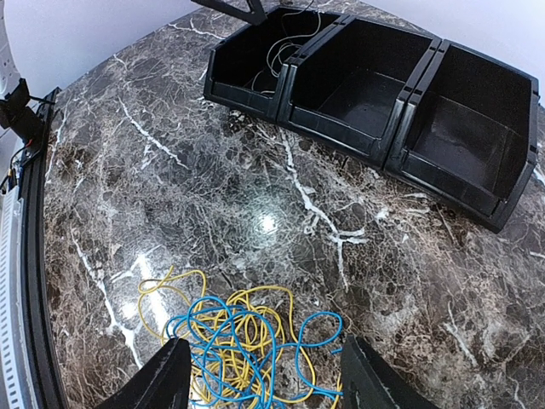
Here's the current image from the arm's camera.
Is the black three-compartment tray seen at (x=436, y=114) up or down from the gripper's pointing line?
up

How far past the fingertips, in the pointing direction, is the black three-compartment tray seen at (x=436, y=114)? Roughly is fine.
about 25 centimeters

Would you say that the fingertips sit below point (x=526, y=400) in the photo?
no

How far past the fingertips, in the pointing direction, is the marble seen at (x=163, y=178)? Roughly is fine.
about 25 centimeters

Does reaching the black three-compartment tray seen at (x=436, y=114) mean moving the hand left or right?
right

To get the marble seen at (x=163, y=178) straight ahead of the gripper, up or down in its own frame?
down

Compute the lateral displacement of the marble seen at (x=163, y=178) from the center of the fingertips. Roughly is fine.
left 12 centimeters

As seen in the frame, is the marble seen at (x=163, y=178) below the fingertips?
no

